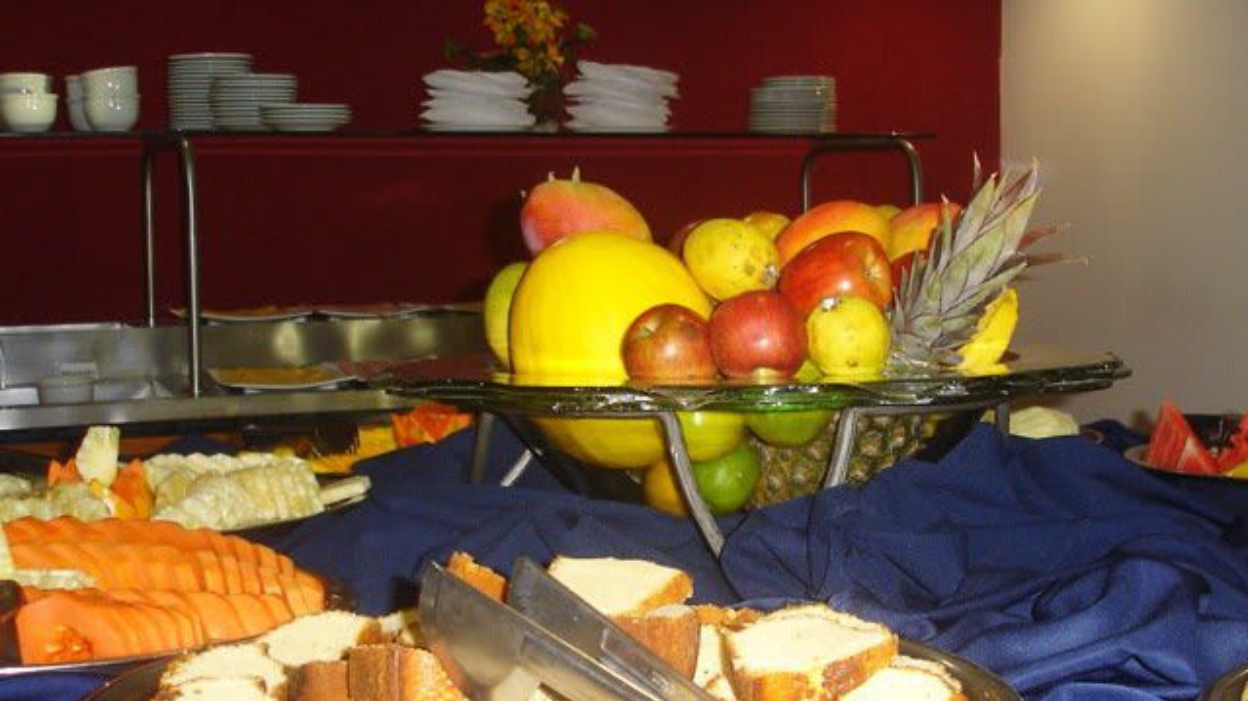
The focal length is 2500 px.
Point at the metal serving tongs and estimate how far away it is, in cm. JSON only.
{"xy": [600, 682], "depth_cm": 104.9}
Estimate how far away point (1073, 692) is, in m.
1.281
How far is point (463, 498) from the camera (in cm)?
165.2
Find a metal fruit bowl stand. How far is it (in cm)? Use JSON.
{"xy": [737, 399], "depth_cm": 142.8}
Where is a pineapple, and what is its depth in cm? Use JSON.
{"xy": [930, 336], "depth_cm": 159.5}
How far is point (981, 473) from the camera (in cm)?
160.7
